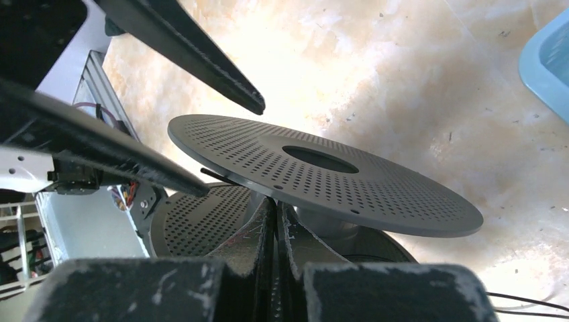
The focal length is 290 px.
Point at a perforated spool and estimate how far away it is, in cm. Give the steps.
Pixel: (360, 189)
Opposite edges: (169, 130), (481, 223)
Apparent size = sqrt((481 - 169)^2 + (223 - 130)^2) = 326 px
Physical size: about 15.8 cm
Depth = focal length * physical size / apparent size = 290 * 15.8 / 326 = 14.1 cm
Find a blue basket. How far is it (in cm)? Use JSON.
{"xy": [544, 57], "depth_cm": 14.8}
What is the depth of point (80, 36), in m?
0.62
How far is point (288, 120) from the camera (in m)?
0.34
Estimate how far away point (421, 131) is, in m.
0.25
